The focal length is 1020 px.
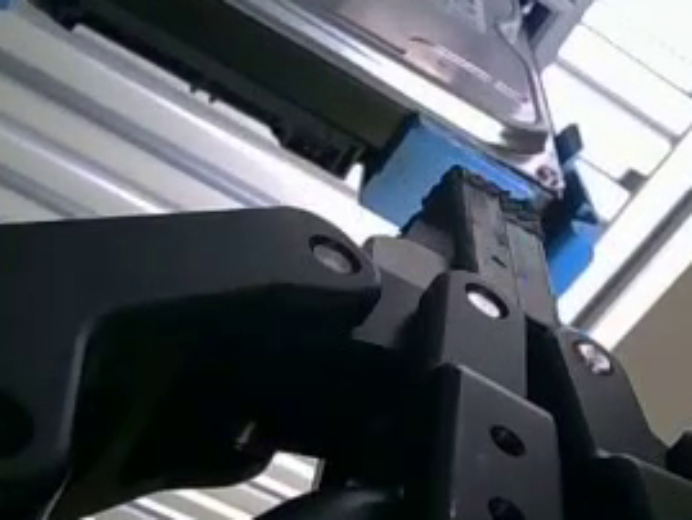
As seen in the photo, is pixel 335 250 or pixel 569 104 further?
pixel 569 104

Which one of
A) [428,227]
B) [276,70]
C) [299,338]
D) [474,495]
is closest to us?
[474,495]

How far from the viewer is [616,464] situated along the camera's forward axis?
9.5 centimetres

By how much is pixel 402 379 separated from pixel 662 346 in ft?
4.35

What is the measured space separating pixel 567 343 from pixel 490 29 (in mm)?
125

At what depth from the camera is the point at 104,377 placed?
8.7 cm

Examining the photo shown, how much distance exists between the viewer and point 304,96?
180mm

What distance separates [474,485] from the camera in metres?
0.08

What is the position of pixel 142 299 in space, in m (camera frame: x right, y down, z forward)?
(-0.017, 0.003, 0.088)

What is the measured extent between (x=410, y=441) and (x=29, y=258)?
3.7 centimetres

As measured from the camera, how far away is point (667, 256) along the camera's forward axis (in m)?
0.36

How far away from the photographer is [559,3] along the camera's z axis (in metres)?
0.29

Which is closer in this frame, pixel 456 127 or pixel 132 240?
pixel 132 240

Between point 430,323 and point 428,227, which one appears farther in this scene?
point 428,227

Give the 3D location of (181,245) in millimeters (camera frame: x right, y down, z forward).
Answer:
(-15, -1, 98)

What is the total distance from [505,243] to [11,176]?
26.9 cm

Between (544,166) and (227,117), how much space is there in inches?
7.30

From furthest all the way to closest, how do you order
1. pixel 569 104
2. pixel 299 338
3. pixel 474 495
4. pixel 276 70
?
pixel 569 104, pixel 276 70, pixel 299 338, pixel 474 495

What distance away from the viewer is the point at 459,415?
89mm

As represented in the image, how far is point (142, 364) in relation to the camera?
0.09 metres

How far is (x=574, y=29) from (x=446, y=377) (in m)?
0.25

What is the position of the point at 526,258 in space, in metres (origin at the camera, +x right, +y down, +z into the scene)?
(0.025, 0.000, 0.139)

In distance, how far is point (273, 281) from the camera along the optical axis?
98 mm
